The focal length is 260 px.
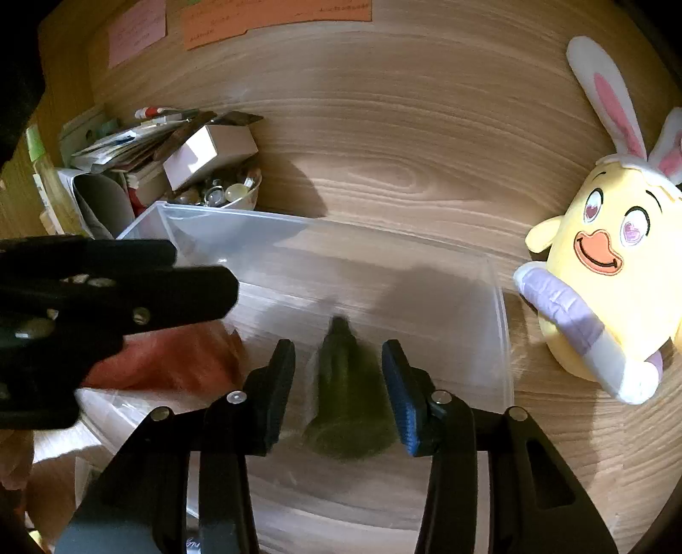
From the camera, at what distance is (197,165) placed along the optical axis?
19.8 centimetres

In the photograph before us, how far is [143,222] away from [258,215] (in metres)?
0.11

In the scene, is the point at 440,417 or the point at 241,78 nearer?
the point at 440,417

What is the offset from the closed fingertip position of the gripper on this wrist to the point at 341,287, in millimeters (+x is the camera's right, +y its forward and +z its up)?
(3, 63, 33)

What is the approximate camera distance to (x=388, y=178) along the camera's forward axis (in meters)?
0.24

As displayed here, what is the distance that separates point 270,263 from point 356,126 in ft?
0.48

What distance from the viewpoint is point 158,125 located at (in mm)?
171

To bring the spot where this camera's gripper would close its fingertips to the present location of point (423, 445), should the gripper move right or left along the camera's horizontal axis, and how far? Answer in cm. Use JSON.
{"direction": "right", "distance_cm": 2.3}

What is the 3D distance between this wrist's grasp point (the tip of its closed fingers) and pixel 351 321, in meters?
0.07

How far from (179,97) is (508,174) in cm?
37.2

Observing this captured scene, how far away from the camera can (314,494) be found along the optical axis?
0.374 ft

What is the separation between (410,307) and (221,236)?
0.492 feet

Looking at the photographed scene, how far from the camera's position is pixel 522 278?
0.17 metres

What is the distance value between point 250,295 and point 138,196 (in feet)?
0.54

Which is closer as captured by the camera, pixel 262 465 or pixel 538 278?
pixel 262 465

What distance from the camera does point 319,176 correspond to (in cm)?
25.9

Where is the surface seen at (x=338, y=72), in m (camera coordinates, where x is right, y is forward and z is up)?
(0.002, 0.176, 0.183)

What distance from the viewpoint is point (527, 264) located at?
177 millimetres

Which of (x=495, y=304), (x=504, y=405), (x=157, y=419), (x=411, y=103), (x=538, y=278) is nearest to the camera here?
(x=157, y=419)

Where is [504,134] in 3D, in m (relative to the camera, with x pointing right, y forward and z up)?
(0.146, 0.167, 0.128)

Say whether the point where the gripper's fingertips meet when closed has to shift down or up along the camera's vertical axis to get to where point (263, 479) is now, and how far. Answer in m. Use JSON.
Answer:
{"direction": "down", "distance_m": 0.079}

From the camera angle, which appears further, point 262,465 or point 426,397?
point 262,465

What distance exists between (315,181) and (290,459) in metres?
0.25

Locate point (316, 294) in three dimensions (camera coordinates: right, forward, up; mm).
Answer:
(-15, 205, -9)

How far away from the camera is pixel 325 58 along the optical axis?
6.59 inches

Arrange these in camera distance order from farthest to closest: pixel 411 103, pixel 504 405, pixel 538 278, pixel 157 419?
pixel 411 103
pixel 538 278
pixel 504 405
pixel 157 419

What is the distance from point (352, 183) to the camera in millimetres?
254
